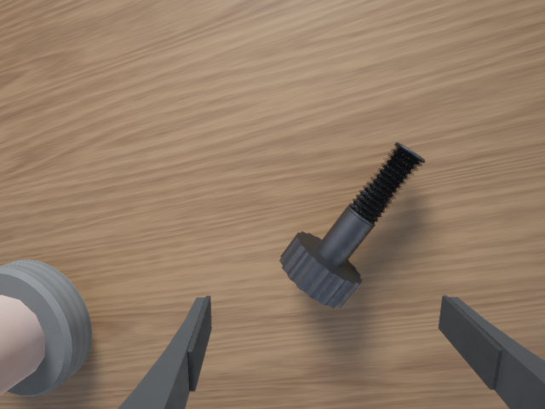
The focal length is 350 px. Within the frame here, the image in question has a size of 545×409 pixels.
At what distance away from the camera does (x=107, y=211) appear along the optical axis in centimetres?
21.8

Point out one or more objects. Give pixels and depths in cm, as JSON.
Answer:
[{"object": "bolt", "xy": [346, 235], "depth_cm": 15.9}]

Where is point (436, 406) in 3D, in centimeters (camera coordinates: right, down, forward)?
(8.8, 10.8, 18.8)

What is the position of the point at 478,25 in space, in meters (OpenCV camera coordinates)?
(0.093, -0.081, 0.158)

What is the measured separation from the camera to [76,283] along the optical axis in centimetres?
23.2

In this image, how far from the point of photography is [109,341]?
0.764 feet

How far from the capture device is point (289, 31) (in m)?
0.177

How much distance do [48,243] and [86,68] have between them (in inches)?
4.58

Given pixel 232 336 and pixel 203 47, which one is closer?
pixel 203 47

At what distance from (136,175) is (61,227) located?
0.223 ft

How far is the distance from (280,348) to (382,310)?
0.208 feet

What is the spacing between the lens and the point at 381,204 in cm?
15.5

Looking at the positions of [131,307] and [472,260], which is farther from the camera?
[131,307]

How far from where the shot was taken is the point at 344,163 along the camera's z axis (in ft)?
0.591

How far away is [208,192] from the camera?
0.200 metres

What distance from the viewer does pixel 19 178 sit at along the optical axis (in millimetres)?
230

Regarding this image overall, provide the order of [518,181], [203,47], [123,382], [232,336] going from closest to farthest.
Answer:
[518,181] < [203,47] < [232,336] < [123,382]

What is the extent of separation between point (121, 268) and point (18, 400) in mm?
147
